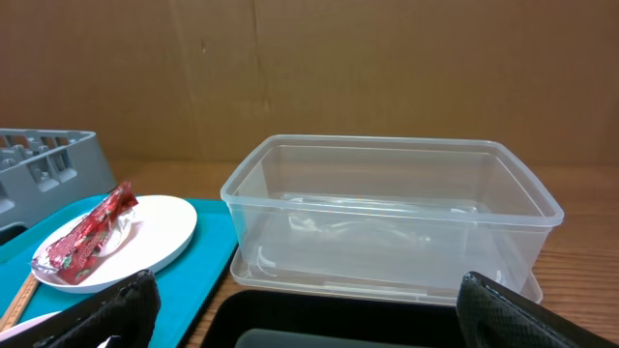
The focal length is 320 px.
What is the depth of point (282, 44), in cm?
54.7
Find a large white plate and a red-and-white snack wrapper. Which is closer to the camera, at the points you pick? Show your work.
Large white plate: pixel (158, 241), depth ≈ 40.9 cm
Red-and-white snack wrapper: pixel (68, 260), depth ≈ 33.4 cm
Compare the depths: 33.4 < 40.9
Closer to the camera: red-and-white snack wrapper
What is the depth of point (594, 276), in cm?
33.2
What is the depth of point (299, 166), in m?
0.47
